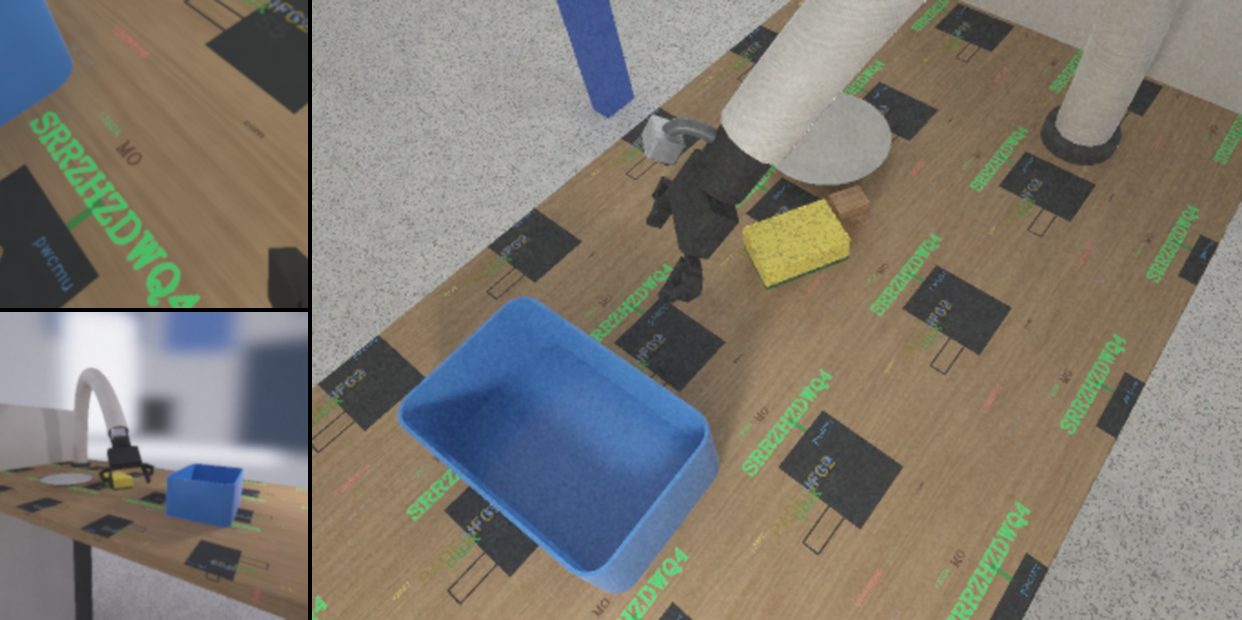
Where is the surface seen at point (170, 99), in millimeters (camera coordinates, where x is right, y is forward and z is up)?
(9, 198, 31)

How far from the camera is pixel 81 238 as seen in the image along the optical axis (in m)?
0.168

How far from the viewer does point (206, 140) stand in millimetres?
183

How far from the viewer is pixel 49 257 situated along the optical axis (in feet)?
0.544

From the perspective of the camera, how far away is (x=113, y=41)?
0.225 metres

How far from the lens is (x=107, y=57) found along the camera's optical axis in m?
0.219

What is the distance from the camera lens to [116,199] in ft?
0.571

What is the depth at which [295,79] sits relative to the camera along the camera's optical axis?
19.3cm

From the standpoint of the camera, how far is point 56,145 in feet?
0.634

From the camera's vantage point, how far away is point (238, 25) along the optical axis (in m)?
0.218
